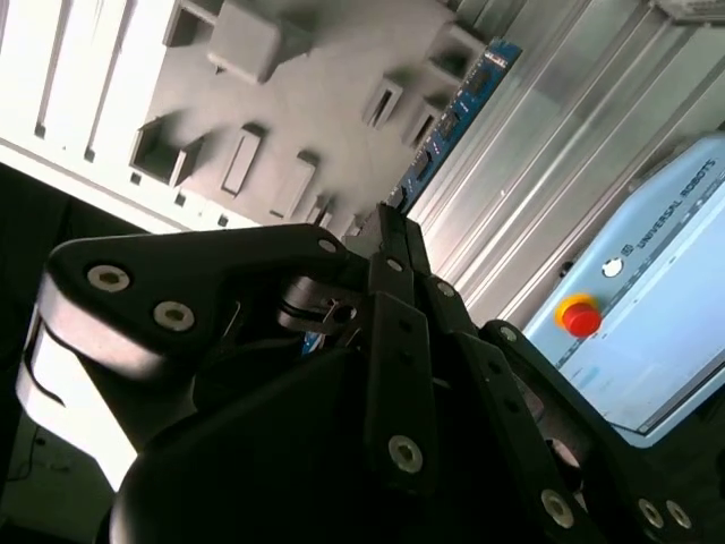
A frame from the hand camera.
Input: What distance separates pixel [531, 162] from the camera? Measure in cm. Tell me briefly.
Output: The depth of pixel [531, 162] is 37 cm.
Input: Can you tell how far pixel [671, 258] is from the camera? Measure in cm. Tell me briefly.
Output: The estimated depth of pixel [671, 258] from the camera is 37 cm.
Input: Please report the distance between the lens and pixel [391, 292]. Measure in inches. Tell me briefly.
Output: From where the picture was taken, pixel [391, 292] is about 4 in away.
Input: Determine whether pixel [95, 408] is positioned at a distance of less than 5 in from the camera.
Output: Yes
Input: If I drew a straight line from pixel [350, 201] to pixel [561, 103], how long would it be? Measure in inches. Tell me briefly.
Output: From pixel [350, 201] to pixel [561, 103] it is 7 in.
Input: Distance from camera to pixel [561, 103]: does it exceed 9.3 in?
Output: Yes
